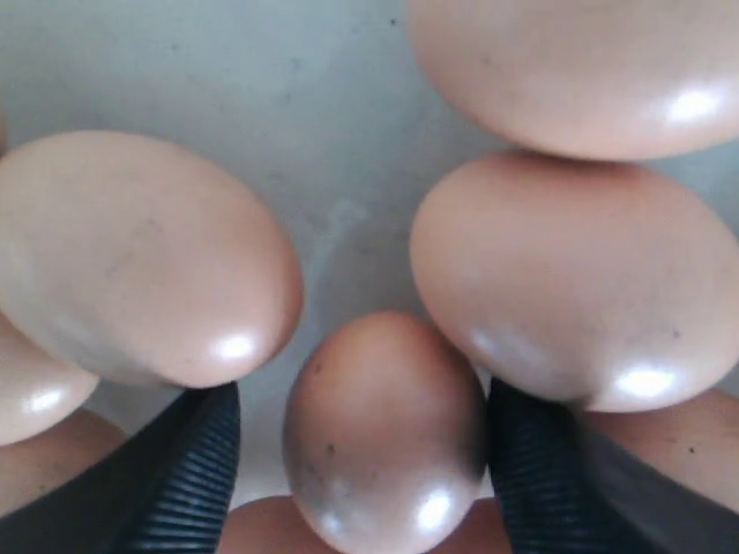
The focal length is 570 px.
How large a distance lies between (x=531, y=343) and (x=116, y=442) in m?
0.110

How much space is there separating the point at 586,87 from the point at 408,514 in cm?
7.4

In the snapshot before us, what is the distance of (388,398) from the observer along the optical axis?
101mm

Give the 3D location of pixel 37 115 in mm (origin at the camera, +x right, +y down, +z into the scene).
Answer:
(-72, -30, 125)

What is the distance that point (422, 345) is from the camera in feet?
0.355

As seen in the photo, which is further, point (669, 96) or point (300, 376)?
point (300, 376)

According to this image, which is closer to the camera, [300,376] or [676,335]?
[676,335]

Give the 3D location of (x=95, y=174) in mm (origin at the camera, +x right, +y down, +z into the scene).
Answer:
(-43, -12, 91)

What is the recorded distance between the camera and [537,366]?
87mm

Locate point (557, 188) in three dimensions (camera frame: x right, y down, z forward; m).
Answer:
(0.030, -0.010, 0.090)

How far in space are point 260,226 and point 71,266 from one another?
1.19 inches

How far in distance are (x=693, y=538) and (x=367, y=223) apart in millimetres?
85

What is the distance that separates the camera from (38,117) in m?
0.125

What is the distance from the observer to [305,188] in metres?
0.127

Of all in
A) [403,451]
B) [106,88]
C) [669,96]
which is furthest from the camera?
[106,88]

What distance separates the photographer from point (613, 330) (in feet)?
0.273

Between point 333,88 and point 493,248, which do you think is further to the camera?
point 333,88

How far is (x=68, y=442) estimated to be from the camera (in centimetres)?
13.4

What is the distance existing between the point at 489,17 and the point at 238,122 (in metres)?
0.063

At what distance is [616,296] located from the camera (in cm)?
8.3

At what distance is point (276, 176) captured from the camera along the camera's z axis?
4.98 inches

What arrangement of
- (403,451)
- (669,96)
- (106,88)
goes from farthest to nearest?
(106,88) > (403,451) > (669,96)
